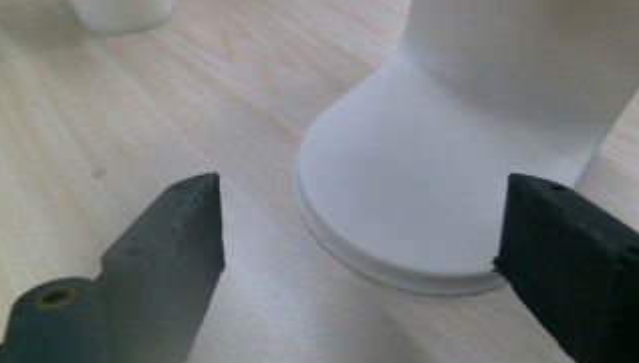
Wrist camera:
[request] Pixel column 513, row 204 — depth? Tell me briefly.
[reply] Roughly 9.4 centimeters from the viewpoint.
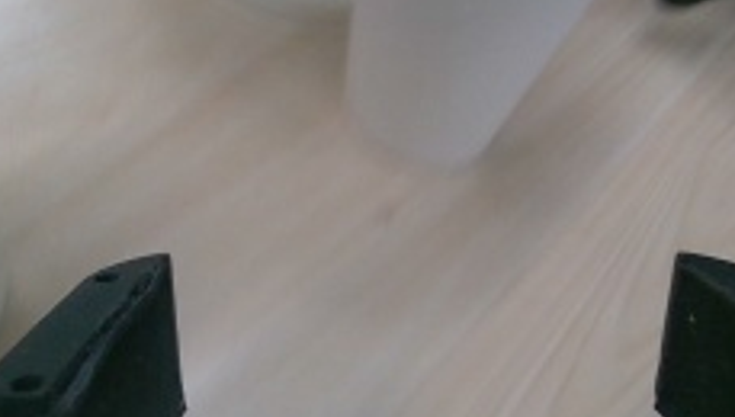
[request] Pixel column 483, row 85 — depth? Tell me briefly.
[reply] Roughly 21.0 centimeters from the viewpoint.
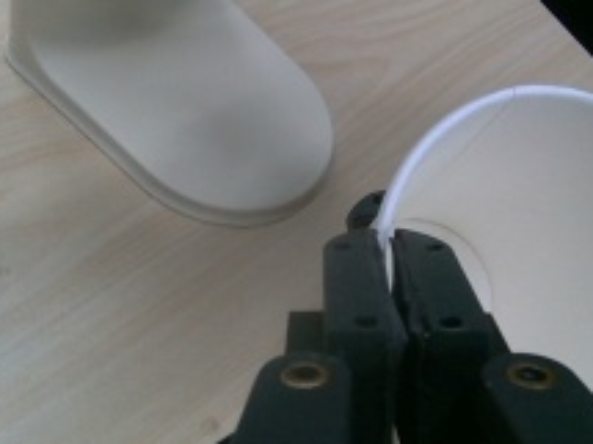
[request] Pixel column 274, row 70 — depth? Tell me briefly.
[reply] Roughly 28.3 centimeters from the viewpoint.
